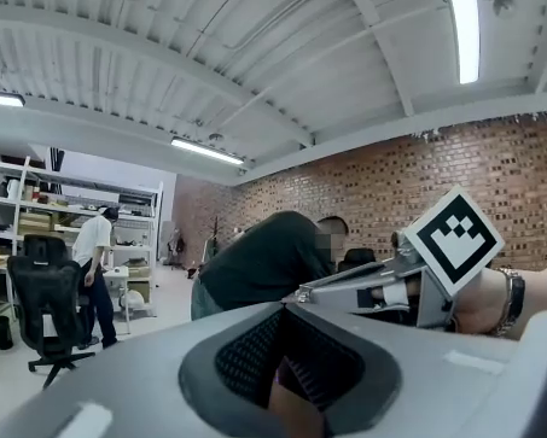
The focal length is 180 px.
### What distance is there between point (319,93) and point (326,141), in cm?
Estimated: 87.6 centimeters.

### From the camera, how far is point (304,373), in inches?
About 3.4 inches from the camera.

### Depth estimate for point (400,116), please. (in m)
About 2.079 meters from the camera.

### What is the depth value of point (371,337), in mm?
Roughly 68 millimeters from the viewpoint.

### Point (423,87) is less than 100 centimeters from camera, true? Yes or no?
no

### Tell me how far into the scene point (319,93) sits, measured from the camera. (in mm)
The camera is 2127 millimeters from point (319,93).

